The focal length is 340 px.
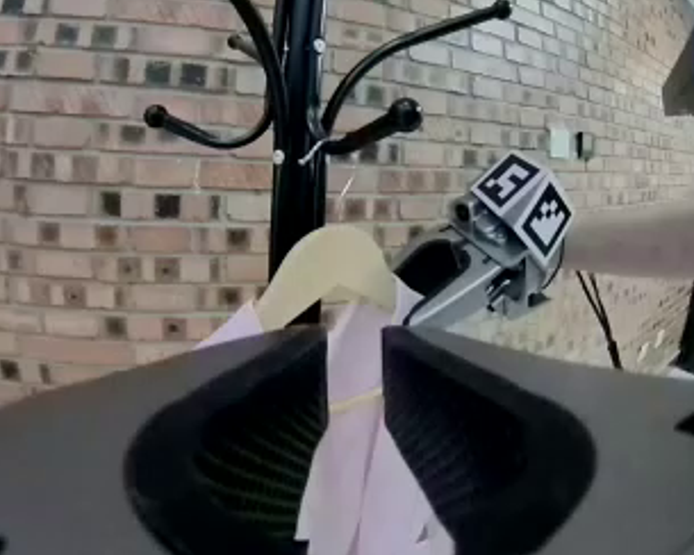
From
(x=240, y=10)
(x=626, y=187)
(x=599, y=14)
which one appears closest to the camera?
(x=240, y=10)

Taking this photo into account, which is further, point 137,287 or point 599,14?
point 599,14

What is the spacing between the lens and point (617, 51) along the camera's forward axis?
0.924 meters

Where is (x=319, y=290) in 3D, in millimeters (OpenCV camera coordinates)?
(-19, 9, 244)

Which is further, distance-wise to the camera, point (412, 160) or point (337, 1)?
point (412, 160)

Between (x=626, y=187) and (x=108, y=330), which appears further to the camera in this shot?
(x=626, y=187)

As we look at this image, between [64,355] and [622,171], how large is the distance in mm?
1800

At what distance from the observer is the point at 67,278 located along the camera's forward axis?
0.560 metres

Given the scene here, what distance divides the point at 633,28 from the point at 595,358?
57.03 inches

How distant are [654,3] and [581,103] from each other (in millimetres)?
1040

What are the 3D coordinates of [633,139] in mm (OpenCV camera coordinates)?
(1198, -477, 1089)

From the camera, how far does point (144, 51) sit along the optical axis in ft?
1.531

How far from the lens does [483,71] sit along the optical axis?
0.726 m

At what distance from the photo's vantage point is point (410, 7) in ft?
1.982

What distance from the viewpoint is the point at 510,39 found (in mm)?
728

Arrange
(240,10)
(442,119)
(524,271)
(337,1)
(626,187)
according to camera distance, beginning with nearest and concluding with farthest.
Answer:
(240,10) → (524,271) → (337,1) → (442,119) → (626,187)

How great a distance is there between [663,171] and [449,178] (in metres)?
1.393

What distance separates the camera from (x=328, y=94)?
61.3cm

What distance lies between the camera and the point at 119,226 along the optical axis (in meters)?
0.565

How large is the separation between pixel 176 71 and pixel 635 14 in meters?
1.828

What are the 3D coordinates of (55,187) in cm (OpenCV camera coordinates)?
(-52.5, -12.2, 49.9)

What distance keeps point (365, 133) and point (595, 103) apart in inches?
48.24

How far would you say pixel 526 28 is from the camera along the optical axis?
0.735 metres
